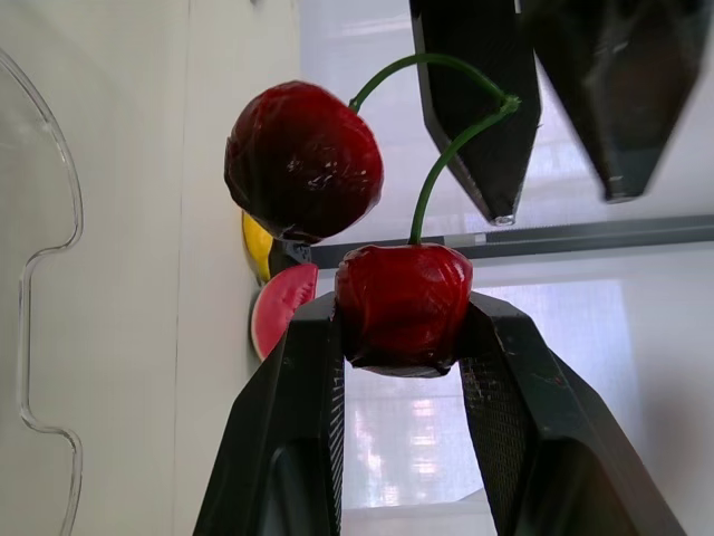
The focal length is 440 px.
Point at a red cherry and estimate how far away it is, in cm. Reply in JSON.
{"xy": [304, 161], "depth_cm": 7.8}
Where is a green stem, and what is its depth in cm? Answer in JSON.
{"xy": [484, 83], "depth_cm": 9.8}
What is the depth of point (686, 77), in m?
0.067
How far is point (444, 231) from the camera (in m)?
0.846
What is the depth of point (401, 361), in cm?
8.4
